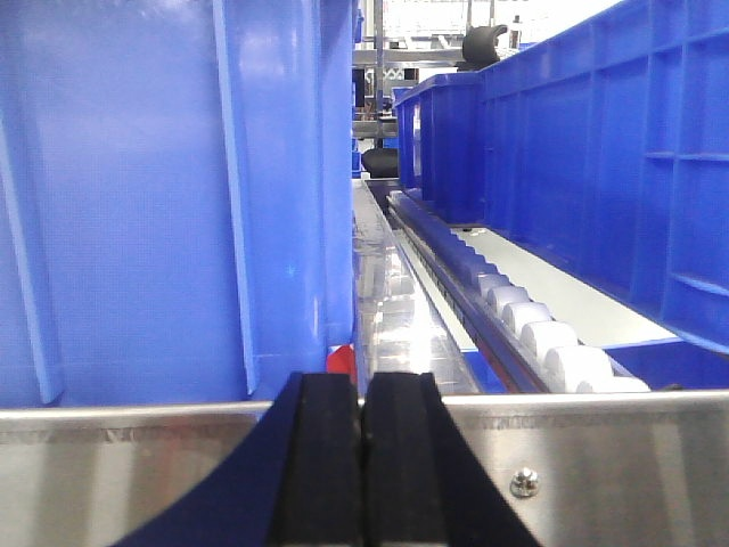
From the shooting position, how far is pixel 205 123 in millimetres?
179

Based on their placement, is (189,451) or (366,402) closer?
(366,402)

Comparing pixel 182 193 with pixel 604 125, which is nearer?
pixel 182 193

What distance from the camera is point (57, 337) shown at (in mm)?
208

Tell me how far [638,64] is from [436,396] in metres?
0.258

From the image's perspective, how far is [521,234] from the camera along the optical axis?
0.495 meters

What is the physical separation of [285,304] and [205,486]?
13.6 cm

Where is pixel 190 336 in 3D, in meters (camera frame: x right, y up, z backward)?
(-0.061, -0.033, -0.211)

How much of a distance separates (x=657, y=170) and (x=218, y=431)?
233mm

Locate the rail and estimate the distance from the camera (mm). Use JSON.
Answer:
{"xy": [616, 467], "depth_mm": 195}

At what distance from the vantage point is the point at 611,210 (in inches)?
12.67

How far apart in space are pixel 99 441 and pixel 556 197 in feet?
1.080

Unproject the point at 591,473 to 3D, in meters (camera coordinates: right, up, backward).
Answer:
(0.082, -0.078, -0.195)

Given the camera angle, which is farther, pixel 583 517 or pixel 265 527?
pixel 583 517

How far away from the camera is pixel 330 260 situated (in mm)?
221

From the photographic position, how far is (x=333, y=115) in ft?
0.712

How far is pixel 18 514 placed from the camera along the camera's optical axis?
19.9 cm

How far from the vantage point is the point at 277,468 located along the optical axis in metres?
0.079

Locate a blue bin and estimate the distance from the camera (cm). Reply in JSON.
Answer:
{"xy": [136, 194], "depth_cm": 18.5}
